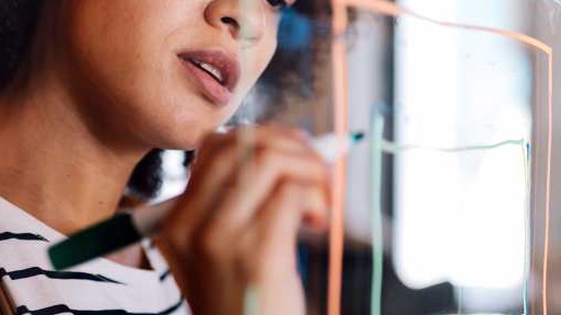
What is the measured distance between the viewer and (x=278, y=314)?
483 millimetres

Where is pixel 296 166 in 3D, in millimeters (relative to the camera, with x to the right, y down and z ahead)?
(10, 6, 495)

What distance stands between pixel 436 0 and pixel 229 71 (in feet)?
0.67

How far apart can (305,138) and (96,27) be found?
0.16 m

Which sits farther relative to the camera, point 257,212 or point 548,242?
point 548,242

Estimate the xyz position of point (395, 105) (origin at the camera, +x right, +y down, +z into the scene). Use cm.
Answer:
(9, -4, 57)

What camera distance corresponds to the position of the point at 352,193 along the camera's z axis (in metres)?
0.54

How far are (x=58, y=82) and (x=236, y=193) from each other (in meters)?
0.13

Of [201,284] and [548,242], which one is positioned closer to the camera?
[201,284]

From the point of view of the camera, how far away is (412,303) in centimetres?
60

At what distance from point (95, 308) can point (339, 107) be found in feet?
0.71

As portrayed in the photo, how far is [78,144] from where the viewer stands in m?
0.47

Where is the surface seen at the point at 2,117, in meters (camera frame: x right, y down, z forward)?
(-0.17, -0.02, 0.44)

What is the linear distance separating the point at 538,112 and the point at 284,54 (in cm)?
31

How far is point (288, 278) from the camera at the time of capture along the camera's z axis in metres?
0.49

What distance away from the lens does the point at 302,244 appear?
0.50 m

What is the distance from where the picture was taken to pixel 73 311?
0.46 metres

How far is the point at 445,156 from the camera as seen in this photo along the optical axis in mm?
614

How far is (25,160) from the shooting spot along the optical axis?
0.45m

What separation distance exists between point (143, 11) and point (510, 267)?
1.38 ft
